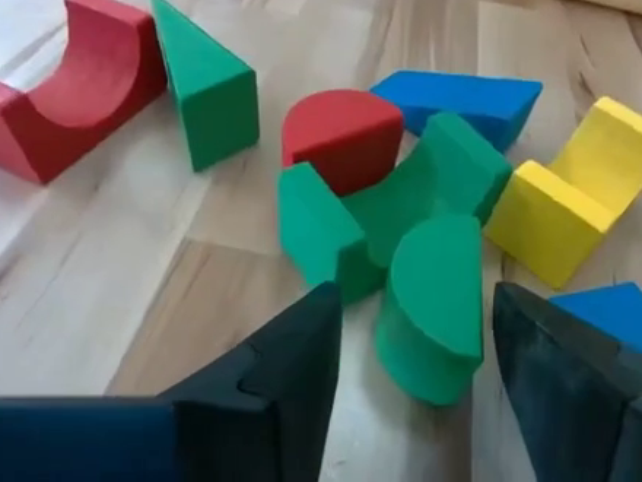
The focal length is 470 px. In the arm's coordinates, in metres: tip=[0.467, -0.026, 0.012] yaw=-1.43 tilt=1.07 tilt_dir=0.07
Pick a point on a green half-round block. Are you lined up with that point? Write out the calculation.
Green half-round block: pixel (431, 307)
Spot straight below the gripper: (423, 306)
Offset right in the image ≈ -0.001 m
Offset up in the image ≈ -0.005 m
Image right, in the arm's axes = (cos(yaw), sin(yaw)) = (cos(-1.43), sin(-1.43)) = (0.140, -0.990)
Image up, in the arm's axes = (-sin(yaw), cos(yaw)) = (0.990, 0.140)
Move = offset right · image right + offset up · image up = -0.001 · (0.140, -0.990) + (-0.005) · (0.990, 0.140) = (-0.005, 0.000) m
Goal = tip + move = (0.467, -0.026) + (-0.005, 0.000) = (0.462, -0.026) m
Distance to move = √((-0.005)² + 0.000²) = 0.005 m
Lined up (within 0.02 m)? 0.005 < 0.02, so yes
